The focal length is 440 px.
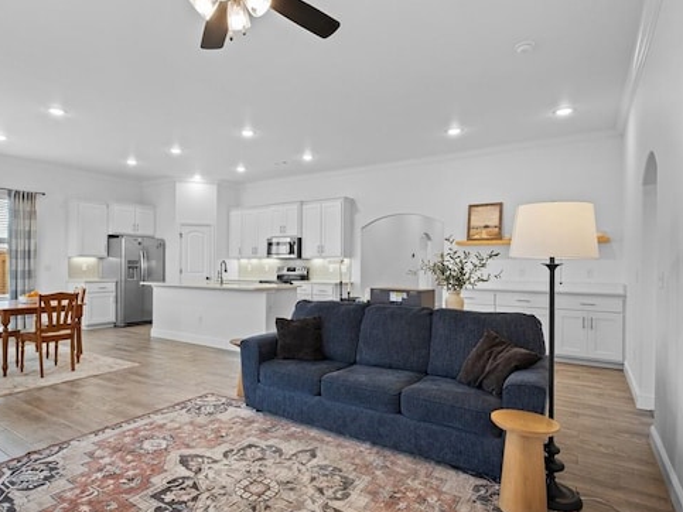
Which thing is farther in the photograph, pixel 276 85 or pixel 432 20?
pixel 276 85

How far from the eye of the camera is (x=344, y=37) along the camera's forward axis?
3.50 metres

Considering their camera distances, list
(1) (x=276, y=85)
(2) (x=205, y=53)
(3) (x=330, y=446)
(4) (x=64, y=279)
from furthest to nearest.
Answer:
1. (4) (x=64, y=279)
2. (1) (x=276, y=85)
3. (2) (x=205, y=53)
4. (3) (x=330, y=446)

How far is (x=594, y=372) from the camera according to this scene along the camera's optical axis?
214 inches

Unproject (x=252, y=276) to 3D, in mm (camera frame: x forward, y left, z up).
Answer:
(9441, 1957, -445)

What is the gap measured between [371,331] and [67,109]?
4288 mm

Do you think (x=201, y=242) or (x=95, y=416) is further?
(x=201, y=242)

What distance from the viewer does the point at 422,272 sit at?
7939mm

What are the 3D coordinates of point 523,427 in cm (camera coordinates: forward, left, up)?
(226, -89, -85)

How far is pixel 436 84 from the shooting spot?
14.6 feet

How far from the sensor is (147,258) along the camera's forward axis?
28.7 ft

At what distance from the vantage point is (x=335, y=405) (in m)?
3.15

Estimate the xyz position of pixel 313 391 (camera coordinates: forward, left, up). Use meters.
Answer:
(3.26, 0.22, -1.01)

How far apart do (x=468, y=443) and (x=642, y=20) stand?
10.3ft

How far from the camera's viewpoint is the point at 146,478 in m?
2.41

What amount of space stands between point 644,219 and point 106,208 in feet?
27.3

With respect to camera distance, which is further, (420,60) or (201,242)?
(201,242)

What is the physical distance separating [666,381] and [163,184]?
8726 millimetres

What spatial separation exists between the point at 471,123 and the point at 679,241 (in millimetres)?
3492

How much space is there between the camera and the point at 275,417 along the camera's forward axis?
347 centimetres

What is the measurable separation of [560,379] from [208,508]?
422 centimetres

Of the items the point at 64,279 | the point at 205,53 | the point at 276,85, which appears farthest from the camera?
the point at 64,279

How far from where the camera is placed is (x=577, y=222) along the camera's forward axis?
2.57m
